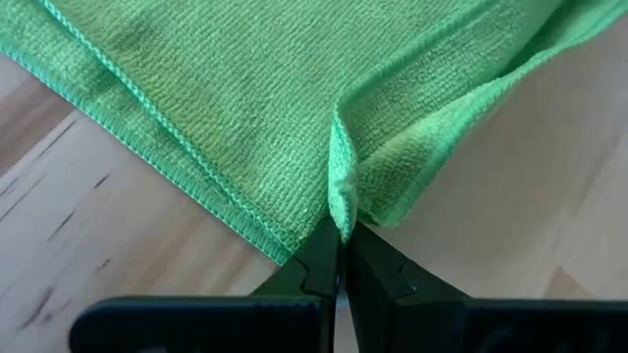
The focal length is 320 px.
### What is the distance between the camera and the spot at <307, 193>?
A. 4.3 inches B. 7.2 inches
A

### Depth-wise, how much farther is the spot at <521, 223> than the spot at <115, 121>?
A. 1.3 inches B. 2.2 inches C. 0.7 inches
A

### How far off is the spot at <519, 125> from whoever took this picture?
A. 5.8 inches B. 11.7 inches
A

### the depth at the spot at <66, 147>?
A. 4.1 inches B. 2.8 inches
A

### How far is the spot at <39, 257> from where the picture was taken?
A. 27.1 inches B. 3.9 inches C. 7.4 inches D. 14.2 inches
B

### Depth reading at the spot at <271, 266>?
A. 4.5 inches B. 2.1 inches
A

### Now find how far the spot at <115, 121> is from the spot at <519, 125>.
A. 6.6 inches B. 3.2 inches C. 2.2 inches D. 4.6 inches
A

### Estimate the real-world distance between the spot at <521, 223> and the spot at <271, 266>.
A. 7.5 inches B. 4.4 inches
B

